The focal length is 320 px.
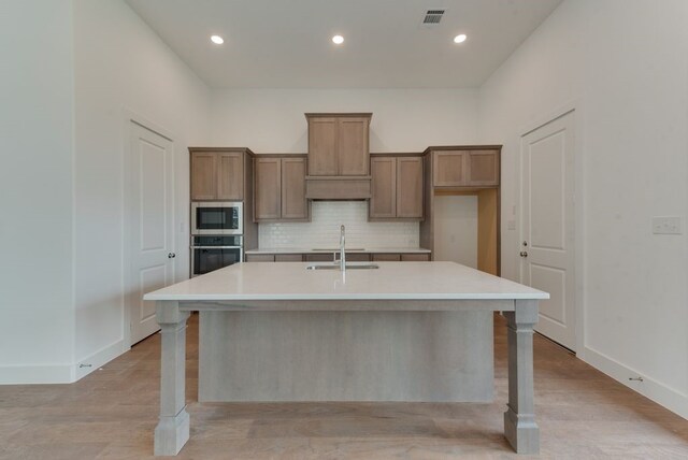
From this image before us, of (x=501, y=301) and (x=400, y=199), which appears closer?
(x=501, y=301)

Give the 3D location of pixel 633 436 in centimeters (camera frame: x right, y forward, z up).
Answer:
(162, 176, -116)

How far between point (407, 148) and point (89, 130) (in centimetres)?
389

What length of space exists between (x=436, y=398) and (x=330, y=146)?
3.30 meters

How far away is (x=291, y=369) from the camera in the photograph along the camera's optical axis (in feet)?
6.91

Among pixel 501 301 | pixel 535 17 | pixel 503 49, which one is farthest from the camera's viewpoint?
pixel 503 49

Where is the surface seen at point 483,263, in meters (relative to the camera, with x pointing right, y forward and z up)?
(2.08, 4.71, -0.51)

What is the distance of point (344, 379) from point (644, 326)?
212 cm

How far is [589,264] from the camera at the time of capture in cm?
268

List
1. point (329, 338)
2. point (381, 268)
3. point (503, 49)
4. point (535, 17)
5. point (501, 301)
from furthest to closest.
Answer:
point (503, 49), point (535, 17), point (381, 268), point (329, 338), point (501, 301)

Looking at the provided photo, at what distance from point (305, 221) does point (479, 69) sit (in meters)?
3.22

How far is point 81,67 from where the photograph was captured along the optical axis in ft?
8.20

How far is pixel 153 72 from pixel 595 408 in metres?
4.93

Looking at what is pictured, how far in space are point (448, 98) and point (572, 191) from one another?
2664mm

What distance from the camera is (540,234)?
11.0ft

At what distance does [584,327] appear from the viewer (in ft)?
9.00

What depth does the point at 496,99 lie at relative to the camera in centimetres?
435

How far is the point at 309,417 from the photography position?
77.1 inches

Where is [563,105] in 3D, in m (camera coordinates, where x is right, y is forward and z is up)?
(2.07, 2.97, 1.17)

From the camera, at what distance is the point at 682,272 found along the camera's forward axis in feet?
6.42

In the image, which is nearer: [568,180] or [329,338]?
[329,338]

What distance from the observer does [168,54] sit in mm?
3768

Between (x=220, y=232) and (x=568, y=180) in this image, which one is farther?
(x=220, y=232)
